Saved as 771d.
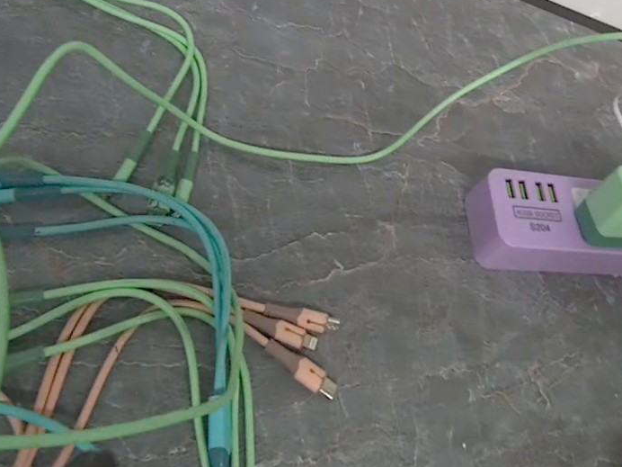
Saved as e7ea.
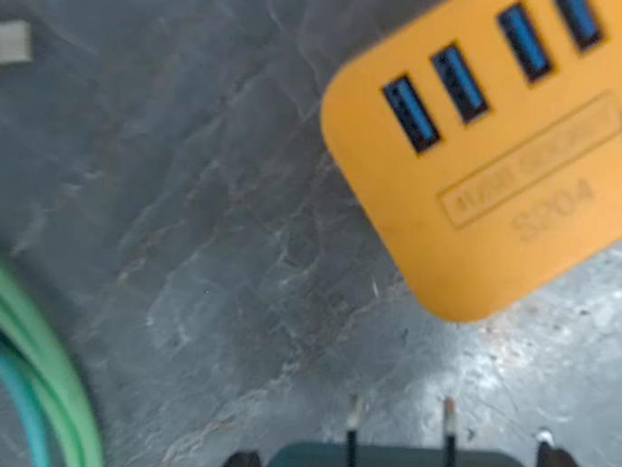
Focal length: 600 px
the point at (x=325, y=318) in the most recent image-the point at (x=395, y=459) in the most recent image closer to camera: the point at (x=395, y=459) in the most recent image
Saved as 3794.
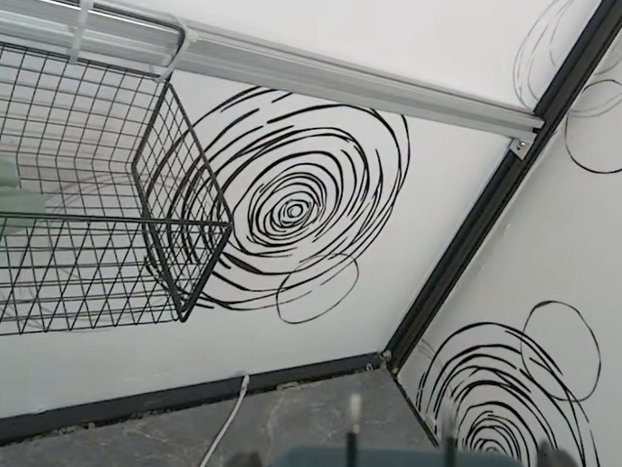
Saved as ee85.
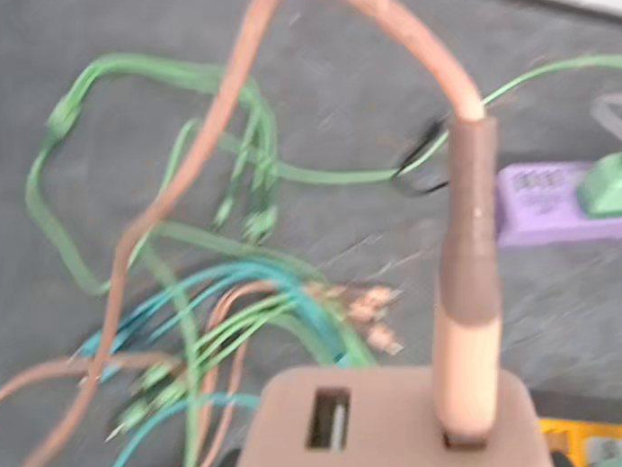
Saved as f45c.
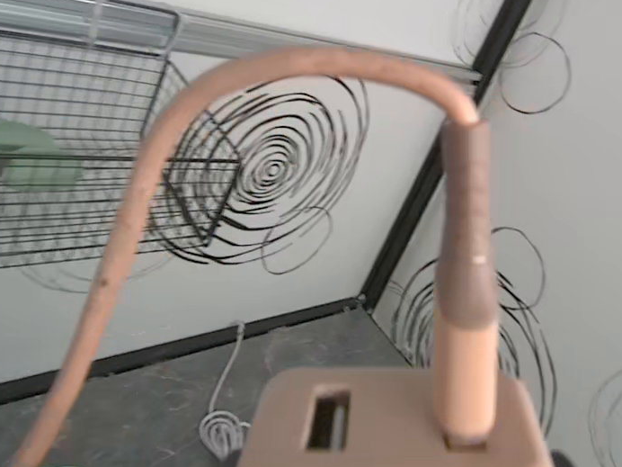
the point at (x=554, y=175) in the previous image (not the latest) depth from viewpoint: 44.2 cm
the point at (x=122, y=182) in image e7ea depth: 14.0 cm
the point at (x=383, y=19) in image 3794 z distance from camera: 57.0 cm
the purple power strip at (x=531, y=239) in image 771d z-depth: 34.3 cm
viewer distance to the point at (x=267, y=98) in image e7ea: 13.0 cm
